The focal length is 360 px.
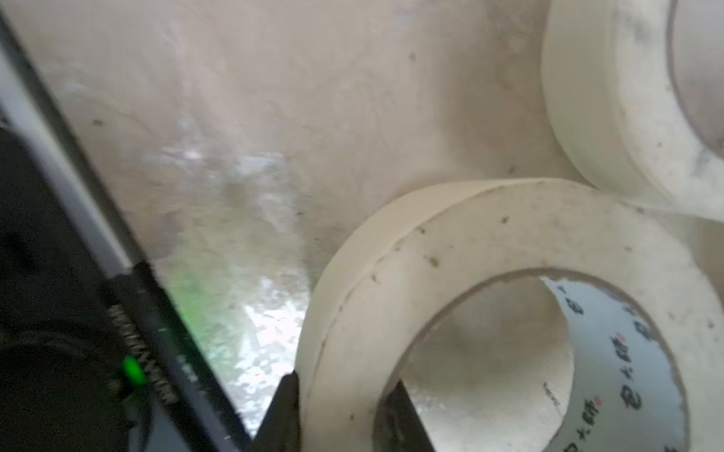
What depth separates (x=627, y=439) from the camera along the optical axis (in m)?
0.110

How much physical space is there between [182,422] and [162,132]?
10.8 centimetres

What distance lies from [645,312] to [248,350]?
132 millimetres

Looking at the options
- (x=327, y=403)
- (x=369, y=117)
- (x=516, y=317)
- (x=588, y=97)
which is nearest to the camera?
(x=327, y=403)

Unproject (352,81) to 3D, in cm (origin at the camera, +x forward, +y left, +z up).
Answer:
(13.3, 0.4, 5.2)

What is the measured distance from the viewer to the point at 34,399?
0.124 metres

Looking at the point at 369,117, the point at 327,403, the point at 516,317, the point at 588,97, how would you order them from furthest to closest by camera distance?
1. the point at 516,317
2. the point at 369,117
3. the point at 588,97
4. the point at 327,403

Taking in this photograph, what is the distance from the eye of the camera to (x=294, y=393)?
0.087m

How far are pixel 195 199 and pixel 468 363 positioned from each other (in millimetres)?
129

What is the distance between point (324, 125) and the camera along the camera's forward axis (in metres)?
0.135

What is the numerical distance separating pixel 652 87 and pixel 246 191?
0.136m

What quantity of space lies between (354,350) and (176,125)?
106mm

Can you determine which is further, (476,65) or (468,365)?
(468,365)

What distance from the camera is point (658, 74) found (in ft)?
0.346

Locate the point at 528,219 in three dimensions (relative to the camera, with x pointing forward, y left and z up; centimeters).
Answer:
(8.2, -3.6, 0.2)

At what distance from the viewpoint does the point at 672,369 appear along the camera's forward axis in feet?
0.307

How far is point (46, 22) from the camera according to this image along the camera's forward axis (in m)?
0.119

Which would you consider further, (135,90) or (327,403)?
(135,90)

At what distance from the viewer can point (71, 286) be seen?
5.03 inches

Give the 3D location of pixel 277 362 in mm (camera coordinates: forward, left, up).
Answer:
(153, 36, -53)

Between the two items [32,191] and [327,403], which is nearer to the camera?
[327,403]

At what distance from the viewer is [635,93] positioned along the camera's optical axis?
10.6 centimetres

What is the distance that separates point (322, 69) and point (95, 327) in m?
0.124
